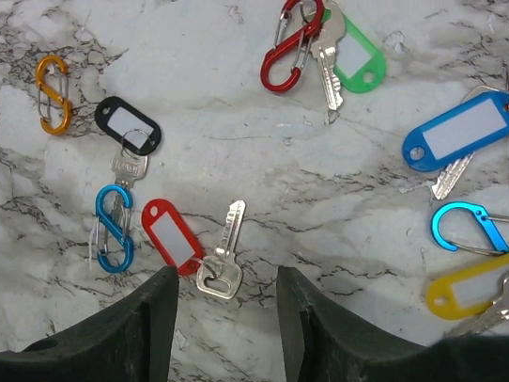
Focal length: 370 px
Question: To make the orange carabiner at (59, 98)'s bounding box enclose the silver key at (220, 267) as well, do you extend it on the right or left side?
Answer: Right

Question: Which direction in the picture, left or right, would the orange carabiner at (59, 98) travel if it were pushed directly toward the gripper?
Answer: Right

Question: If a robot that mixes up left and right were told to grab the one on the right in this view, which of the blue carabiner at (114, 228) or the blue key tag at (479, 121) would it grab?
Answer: The blue carabiner

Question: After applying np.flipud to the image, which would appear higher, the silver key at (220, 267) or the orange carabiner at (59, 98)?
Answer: The silver key

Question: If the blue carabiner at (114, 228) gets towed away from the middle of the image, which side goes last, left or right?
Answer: Right

